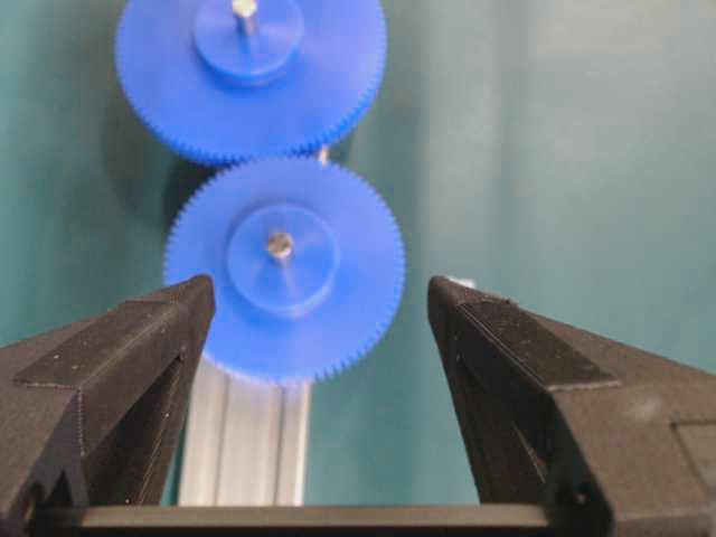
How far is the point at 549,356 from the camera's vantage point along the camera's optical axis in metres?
0.11

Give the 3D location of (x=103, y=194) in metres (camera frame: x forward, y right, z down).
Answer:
(0.437, -0.149, -0.043)

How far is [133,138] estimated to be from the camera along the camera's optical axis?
45.2cm

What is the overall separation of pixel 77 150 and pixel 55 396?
0.39m

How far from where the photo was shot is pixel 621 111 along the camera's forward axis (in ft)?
1.51

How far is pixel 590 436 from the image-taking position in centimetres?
9.1

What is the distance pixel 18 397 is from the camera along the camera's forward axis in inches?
3.70

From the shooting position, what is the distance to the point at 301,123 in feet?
1.28

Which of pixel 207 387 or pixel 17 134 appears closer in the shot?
pixel 207 387

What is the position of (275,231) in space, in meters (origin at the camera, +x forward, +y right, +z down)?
(0.356, -0.035, -0.017)

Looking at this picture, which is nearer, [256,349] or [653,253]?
[256,349]

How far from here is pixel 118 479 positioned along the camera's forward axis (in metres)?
0.12

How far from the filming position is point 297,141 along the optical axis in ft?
1.27

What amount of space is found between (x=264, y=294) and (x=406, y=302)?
98 millimetres

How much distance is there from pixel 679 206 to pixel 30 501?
42.9cm

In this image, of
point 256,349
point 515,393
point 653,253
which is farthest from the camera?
point 653,253

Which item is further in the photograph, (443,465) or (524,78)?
(524,78)

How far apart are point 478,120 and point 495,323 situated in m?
0.35

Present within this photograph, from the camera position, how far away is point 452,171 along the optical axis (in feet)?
1.46

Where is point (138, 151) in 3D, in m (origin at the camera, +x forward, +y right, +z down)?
(0.449, -0.131, -0.071)

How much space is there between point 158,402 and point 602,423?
0.09 metres

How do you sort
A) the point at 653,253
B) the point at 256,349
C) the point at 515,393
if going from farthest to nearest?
the point at 653,253, the point at 256,349, the point at 515,393

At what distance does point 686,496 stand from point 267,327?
0.28 meters
